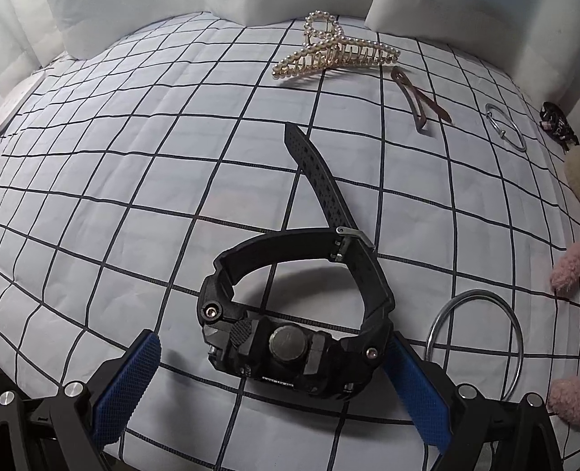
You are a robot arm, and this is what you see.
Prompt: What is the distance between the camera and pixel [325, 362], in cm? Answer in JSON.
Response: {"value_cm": 6.8}

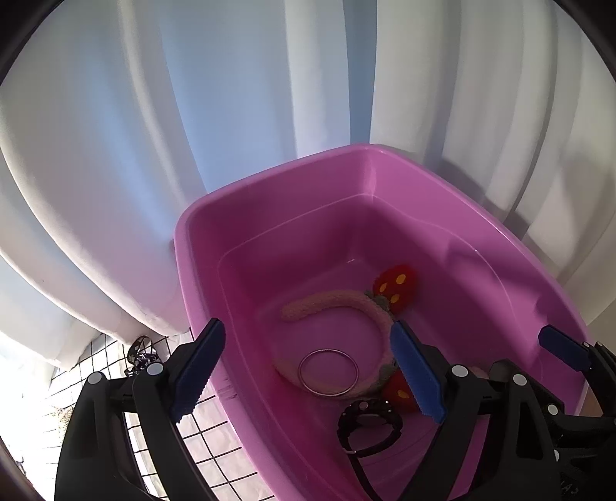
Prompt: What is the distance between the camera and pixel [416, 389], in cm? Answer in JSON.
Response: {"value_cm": 8.0}

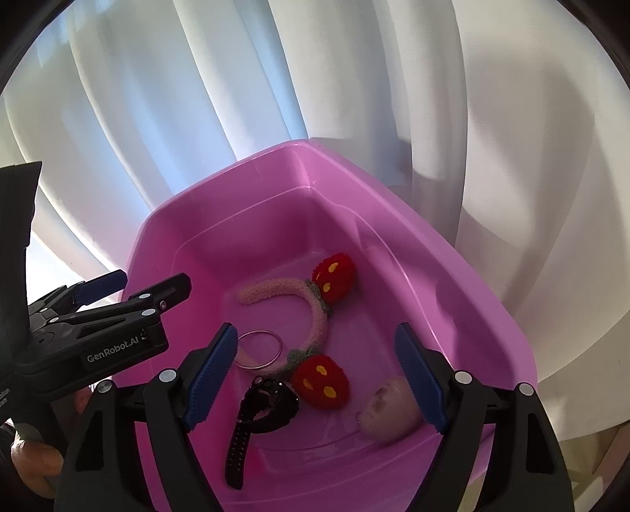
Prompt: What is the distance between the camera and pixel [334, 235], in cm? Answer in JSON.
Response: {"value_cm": 31.3}

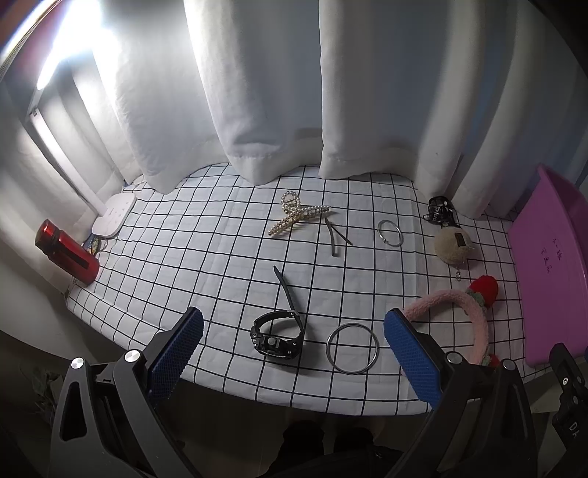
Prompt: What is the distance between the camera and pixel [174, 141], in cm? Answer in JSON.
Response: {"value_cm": 39.3}

